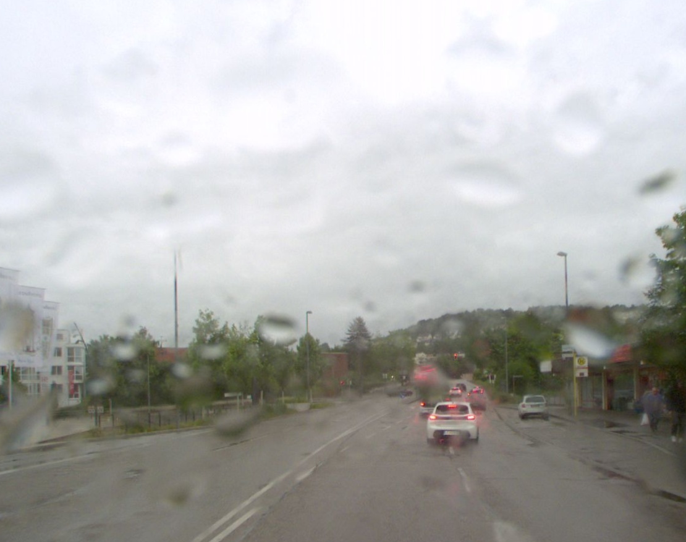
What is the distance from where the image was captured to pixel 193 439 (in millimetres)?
21917

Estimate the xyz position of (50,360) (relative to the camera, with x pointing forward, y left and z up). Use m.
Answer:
(35.54, 16.93, -5.29)

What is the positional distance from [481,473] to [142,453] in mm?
10055

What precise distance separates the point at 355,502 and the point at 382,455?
7189 millimetres

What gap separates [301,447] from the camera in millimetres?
18123

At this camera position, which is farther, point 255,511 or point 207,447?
point 207,447

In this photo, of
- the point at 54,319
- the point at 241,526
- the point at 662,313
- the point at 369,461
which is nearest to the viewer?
the point at 241,526

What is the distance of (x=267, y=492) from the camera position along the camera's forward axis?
944 centimetres

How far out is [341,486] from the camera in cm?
994

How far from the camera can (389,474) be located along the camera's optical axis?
1133 centimetres

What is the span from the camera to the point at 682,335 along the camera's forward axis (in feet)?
91.9

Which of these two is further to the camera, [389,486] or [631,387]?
[631,387]

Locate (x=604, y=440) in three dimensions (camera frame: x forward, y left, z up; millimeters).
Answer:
(18178, -8432, -5337)

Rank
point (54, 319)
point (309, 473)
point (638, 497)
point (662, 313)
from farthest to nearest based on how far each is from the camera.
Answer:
1. point (54, 319)
2. point (662, 313)
3. point (309, 473)
4. point (638, 497)

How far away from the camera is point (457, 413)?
61.0 feet

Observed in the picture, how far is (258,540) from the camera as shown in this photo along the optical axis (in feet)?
19.9

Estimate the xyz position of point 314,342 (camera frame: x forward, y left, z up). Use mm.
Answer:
(63272, 2823, -7521)

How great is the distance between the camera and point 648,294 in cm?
2885

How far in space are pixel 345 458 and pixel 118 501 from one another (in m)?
7.00

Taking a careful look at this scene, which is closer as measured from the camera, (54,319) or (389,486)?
(389,486)

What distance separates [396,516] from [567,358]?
32.2 meters

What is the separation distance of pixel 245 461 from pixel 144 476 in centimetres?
305

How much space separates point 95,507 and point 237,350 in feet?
102
